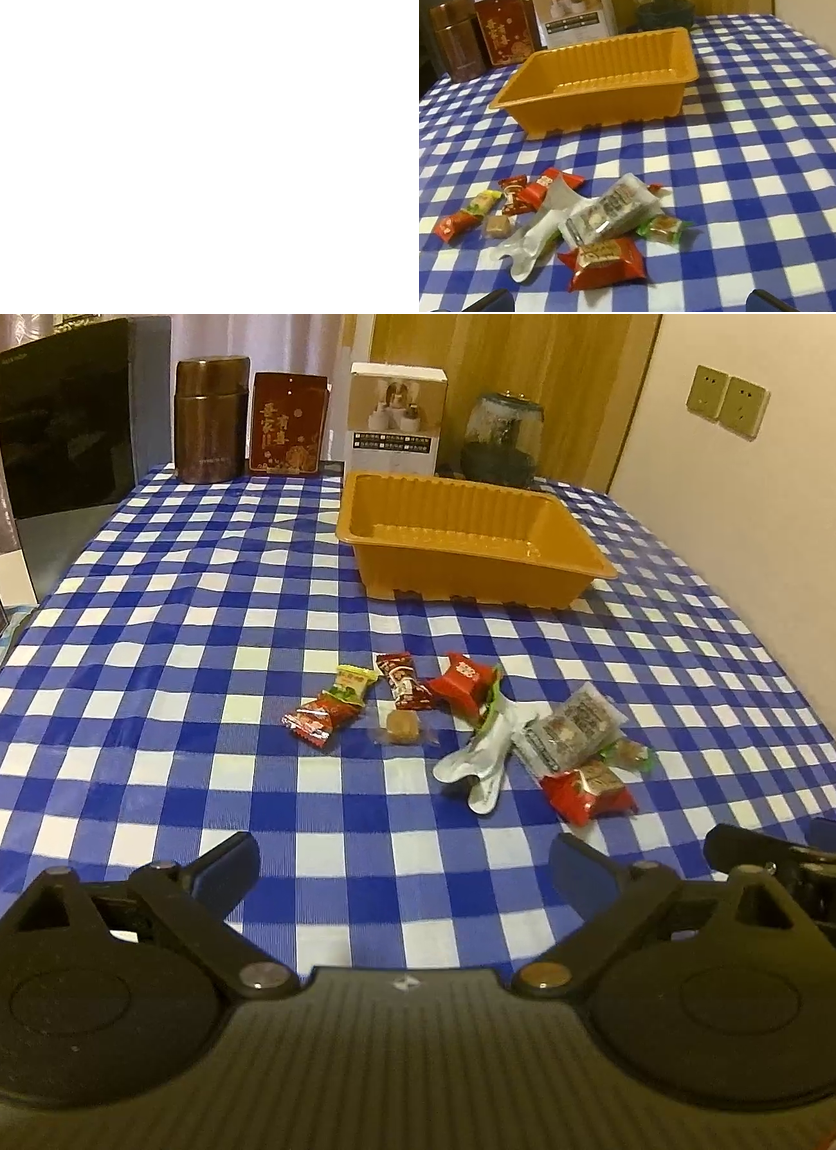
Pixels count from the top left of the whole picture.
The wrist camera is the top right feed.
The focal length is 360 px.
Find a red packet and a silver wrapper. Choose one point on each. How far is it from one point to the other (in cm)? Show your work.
Red packet: at (606, 262), depth: about 26.5 cm
Silver wrapper: at (534, 240), depth: about 31.0 cm
Gap in the image plane: about 6.8 cm
Depth gap = 31.0 - 26.5 = 4.5 cm
Total distance = sqrt(gap in the image plane^2 + depth gap^2) = sqrt(6.8^2 + 4.5^2) = 8.2 cm
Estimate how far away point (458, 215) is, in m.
0.355
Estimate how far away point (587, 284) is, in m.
0.270
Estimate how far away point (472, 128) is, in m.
0.537
